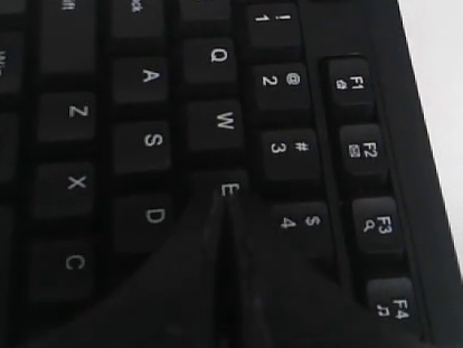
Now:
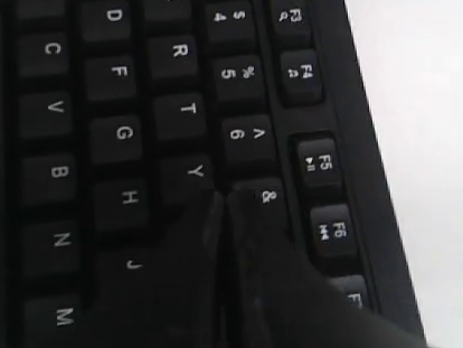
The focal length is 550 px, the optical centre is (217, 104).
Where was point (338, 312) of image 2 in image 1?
on the gripper
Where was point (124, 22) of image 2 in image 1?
[168, 225]
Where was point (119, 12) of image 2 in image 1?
[162, 210]
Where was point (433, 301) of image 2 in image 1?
out of view
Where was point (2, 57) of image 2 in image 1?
[11, 270]
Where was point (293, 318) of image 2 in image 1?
on the gripper
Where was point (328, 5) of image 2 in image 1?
[424, 206]
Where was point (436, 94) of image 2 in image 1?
out of view
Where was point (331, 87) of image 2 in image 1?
[433, 326]
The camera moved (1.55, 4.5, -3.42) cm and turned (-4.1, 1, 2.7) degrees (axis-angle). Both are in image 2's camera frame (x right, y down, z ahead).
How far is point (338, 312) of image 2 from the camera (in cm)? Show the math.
Match in image 1: it moves with the camera, so can't triangulate
Depth ~ 6.9 cm
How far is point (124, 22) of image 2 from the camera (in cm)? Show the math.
Match in image 1: (168, 225)
Lens distortion: small
With the camera's turn undone = (168, 225) rotated by (4.1, -1, -2.7) degrees = (164, 187)
Parallax in y = 187 - 22 = 165 px
Pixels from centre = 187 - 104 = 83 px
Depth = (focal length * move down - pixels from centre * move ahead) / parallax = (550 * 4.5 - 83 * (-3.42)) / 165 = (2475 - (-283.86)) / 165 = 2758.86 / 165 = 16.7 cm
